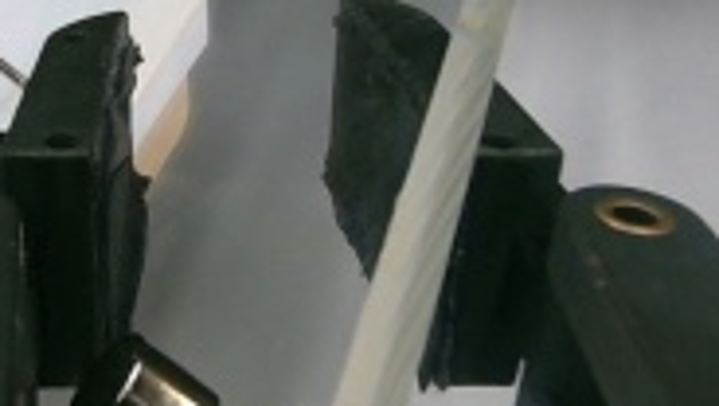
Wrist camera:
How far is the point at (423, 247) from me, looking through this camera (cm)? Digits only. 7.8
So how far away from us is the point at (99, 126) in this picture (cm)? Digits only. 8.5
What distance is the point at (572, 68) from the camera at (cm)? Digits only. 37.7
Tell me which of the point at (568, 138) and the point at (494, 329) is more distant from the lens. point at (568, 138)
